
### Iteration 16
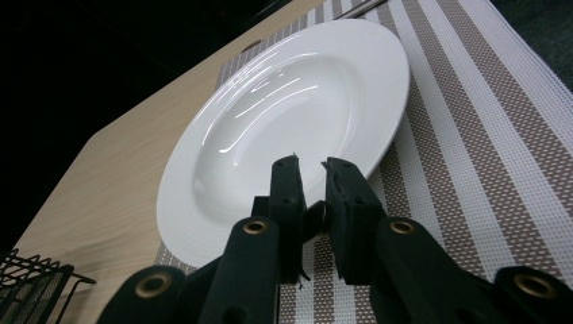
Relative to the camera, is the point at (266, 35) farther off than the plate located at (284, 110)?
yep

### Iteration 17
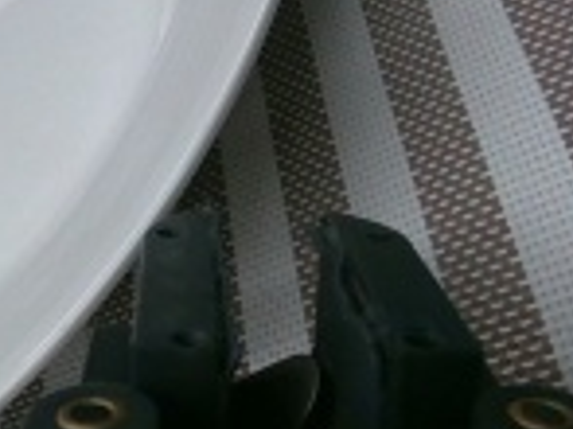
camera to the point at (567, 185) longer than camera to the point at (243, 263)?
nope

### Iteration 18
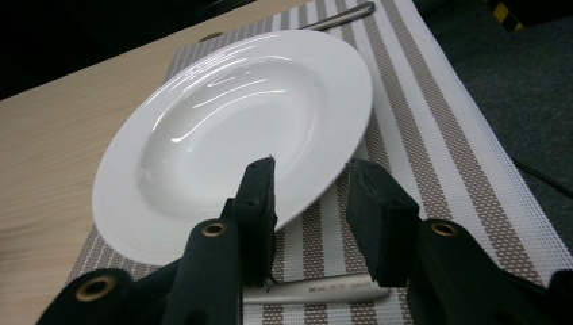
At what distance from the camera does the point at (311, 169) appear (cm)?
around 16.1 centimeters
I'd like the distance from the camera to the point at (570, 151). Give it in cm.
around 75.5 centimeters
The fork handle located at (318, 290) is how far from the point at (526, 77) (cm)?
around 115.3 centimeters
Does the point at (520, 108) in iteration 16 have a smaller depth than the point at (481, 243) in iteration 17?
nope
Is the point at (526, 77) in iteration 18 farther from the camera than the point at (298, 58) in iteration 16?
yep
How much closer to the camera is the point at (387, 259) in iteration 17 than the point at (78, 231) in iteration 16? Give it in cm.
31.7 centimeters
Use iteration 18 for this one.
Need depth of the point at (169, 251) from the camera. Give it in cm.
around 15.6 centimeters
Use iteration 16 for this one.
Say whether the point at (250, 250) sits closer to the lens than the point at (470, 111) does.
yep
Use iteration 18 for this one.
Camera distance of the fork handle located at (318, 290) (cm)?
around 14.4 centimeters
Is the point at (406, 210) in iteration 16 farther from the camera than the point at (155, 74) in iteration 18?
nope
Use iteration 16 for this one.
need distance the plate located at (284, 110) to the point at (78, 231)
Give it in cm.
around 35.2 centimeters
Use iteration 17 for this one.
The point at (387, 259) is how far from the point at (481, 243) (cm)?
around 4.1 centimeters
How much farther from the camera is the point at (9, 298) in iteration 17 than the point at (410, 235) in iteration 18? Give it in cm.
5.9 centimeters
